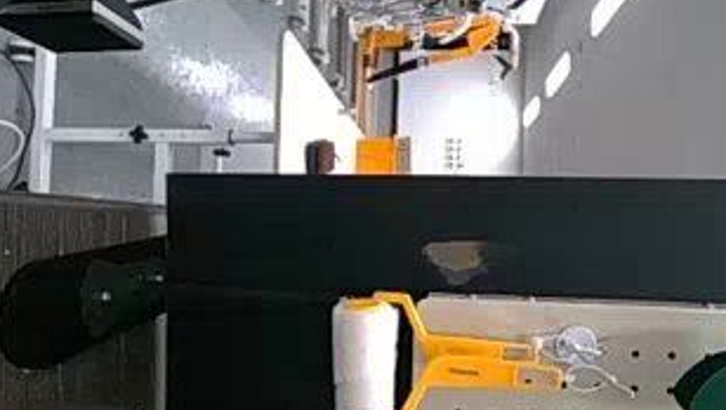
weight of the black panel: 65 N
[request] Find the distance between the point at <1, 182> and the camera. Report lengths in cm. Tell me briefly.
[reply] About 126 cm from the camera.
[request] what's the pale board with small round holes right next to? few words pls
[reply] the big black panel
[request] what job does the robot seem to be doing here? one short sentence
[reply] It seems to be handling a white roller with a yellow frame at a dark work surface.
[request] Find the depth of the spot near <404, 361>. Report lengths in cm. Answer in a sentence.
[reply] I'd say 46 cm.
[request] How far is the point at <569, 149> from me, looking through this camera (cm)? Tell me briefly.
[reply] Maybe 294 cm.
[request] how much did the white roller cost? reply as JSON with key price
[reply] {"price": "can't tell from the photo"}
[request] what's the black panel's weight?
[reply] The black panel weighs 65 N.
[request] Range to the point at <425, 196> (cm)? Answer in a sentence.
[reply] I'd estimate 49 cm.
